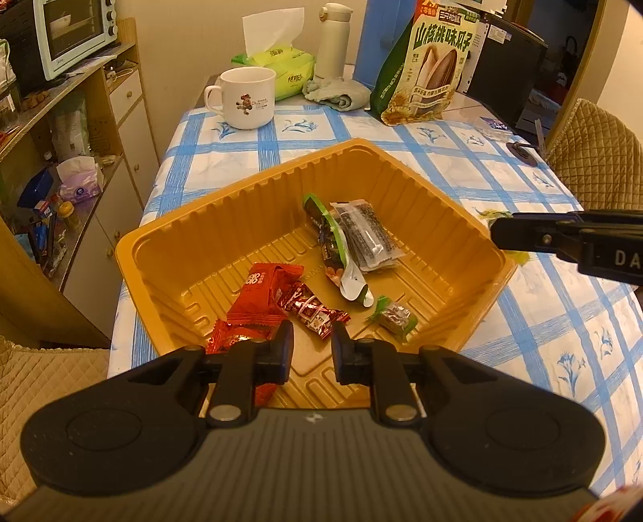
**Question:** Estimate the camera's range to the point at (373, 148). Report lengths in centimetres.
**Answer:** 30.5 centimetres.

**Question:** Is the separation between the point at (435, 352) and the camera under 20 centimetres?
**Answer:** Yep.

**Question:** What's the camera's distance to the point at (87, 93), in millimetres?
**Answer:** 645 millimetres.

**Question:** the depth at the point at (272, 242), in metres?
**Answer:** 0.292 metres.

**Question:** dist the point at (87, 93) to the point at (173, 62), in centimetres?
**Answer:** 40.3 centimetres.

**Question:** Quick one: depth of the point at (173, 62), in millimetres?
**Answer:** 917 millimetres.

